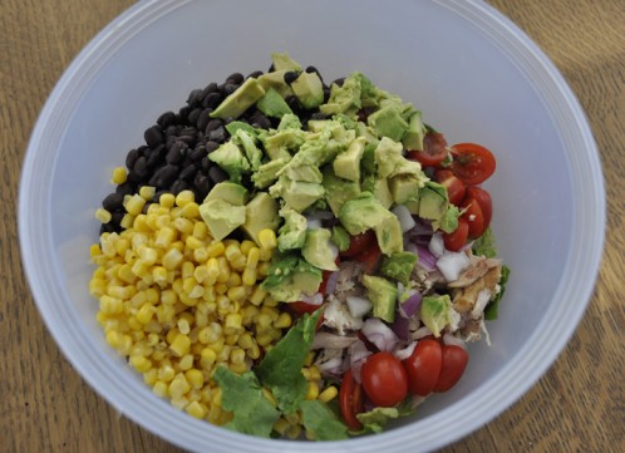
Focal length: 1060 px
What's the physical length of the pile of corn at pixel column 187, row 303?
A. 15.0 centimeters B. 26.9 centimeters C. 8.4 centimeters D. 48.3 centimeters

A. 15.0 centimeters

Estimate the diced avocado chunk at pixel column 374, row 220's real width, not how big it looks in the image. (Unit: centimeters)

1.9 centimeters

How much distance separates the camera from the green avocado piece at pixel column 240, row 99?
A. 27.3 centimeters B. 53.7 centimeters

B. 53.7 centimeters

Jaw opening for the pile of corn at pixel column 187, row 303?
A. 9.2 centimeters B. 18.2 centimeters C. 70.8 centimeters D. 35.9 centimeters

A. 9.2 centimeters

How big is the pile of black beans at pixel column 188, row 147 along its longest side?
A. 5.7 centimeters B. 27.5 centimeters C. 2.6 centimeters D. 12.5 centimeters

D. 12.5 centimeters

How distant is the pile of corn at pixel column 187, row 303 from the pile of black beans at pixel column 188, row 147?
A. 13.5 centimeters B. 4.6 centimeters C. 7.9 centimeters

C. 7.9 centimeters

